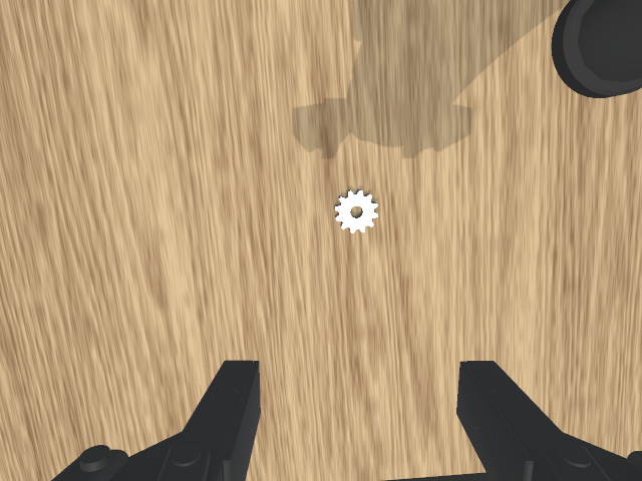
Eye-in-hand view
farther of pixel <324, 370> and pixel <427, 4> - Pixel <324, 370>
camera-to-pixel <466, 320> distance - 39.9 cm
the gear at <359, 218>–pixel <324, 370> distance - 14.9 cm
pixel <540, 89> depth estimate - 36.1 cm
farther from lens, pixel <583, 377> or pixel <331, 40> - Pixel <583, 377>
